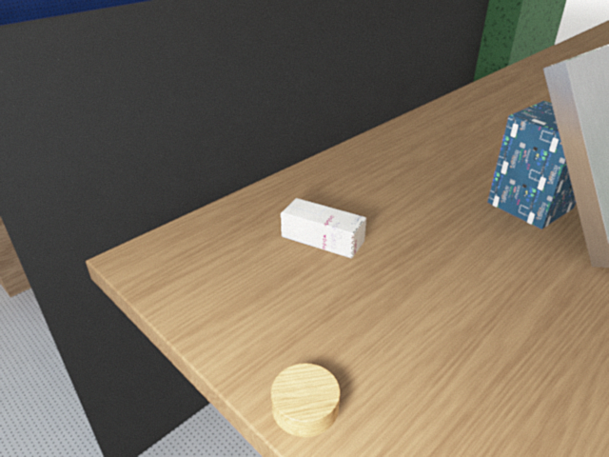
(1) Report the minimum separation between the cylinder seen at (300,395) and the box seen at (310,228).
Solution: 0.18 meters.
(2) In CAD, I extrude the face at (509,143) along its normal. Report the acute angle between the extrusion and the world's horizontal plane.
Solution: 0 degrees.
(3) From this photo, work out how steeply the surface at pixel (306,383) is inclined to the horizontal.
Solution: 0 degrees.
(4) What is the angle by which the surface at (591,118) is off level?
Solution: 59 degrees.
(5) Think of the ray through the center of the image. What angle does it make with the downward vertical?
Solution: 55 degrees.
